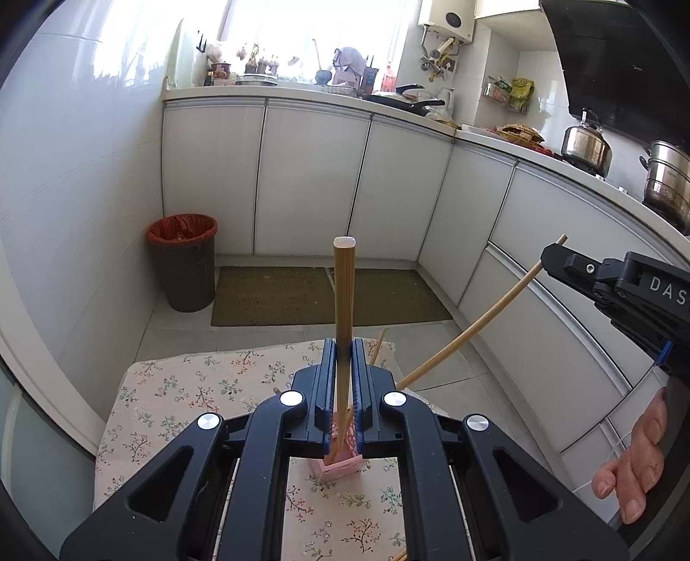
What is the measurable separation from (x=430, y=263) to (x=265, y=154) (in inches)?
34.71

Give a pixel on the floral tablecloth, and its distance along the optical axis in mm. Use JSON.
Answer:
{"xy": [181, 397], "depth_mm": 355}

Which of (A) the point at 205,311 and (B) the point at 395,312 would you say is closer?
(A) the point at 205,311

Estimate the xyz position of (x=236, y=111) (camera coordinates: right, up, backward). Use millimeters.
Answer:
(-384, 606, -747)

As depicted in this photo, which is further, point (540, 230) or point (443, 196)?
point (443, 196)

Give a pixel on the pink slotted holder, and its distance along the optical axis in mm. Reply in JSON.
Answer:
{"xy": [341, 464], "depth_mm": 250}

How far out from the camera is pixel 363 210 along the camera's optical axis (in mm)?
1115

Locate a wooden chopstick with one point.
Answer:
[343, 294]

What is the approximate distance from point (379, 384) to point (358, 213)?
108.2 cm

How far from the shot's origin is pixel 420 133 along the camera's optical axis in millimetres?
959

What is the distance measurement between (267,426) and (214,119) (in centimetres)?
102.1

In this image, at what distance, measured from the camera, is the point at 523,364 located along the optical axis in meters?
0.704

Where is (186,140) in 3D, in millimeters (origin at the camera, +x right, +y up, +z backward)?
(-584, 519, -748)

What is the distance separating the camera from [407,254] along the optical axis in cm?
132.1

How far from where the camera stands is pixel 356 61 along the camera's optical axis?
0.986 metres

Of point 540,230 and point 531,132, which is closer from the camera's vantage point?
point 540,230

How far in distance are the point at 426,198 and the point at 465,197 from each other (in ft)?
0.676

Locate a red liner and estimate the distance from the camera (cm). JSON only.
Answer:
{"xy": [177, 228], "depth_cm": 84.7}

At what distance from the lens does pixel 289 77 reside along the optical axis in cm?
115.4

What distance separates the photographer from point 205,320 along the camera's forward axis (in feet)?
2.791

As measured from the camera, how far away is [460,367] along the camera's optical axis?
0.892m
